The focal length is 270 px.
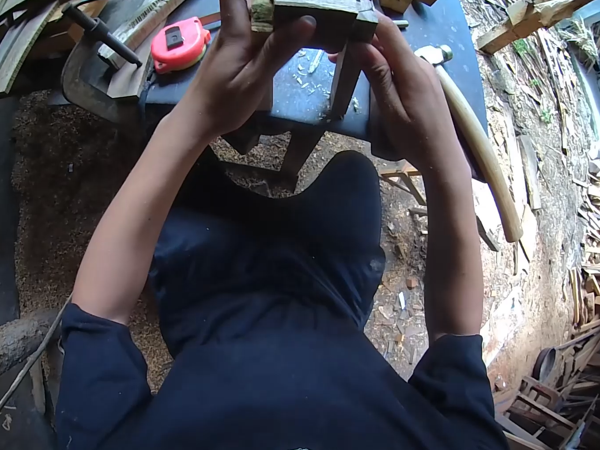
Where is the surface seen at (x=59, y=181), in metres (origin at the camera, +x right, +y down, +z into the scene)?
(-0.907, -0.179, 0.723)

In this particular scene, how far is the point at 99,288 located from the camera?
193 millimetres

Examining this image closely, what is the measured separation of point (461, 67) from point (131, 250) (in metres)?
0.513

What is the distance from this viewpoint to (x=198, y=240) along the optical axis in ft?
1.322

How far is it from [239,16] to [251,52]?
29 mm

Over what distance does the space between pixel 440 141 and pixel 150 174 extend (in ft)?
0.783

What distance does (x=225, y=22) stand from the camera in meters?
0.146

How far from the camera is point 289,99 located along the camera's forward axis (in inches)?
10.93

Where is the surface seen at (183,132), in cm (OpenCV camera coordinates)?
(-9.0, -7.4, 19.1)

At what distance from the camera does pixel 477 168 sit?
30.7 cm

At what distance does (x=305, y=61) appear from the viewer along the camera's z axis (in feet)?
0.928

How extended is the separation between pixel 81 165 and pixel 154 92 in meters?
0.826

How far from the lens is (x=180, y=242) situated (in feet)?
1.289

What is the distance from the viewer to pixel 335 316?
413mm

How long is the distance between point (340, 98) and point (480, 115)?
244 mm

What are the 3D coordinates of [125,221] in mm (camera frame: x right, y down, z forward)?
(-148, -4, 198)

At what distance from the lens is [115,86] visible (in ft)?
0.776

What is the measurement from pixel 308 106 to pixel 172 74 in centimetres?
16.5
